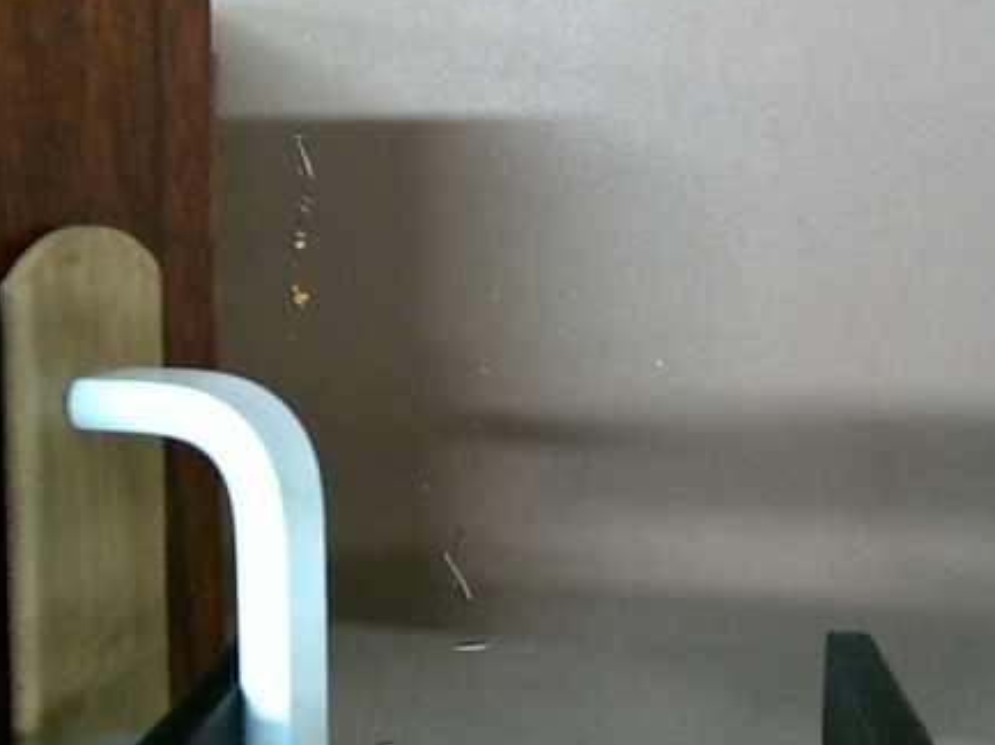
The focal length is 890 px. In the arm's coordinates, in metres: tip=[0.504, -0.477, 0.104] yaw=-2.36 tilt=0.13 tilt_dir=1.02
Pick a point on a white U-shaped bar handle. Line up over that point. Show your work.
White U-shaped bar handle: pixel (233, 419)
Spot straight below the gripper: (633, 474)
Error right in the image ≈ -0.036 m
Error up in the image ≈ 0.054 m
Image right, in the arm's axes = (cos(yaw), sin(yaw)) = (cos(-2.36), sin(-2.36)) = (-0.710, -0.704)
Image up, in the arm's axes = (-sin(yaw), cos(yaw)) = (0.704, -0.710)
Move = error right × image right + error up × image up = -0.036 × (-0.710, -0.704) + 0.054 × (0.704, -0.710) = (0.064, -0.013) m
Target = tip + move = (0.504, -0.477) + (0.064, -0.013) = (0.568, -0.490) m
Length of the move = √(0.064² + (-0.013)²) = 0.065 m
Lined up before the move (within 0.02 m)? 0.065 ≥ 0.02, so no
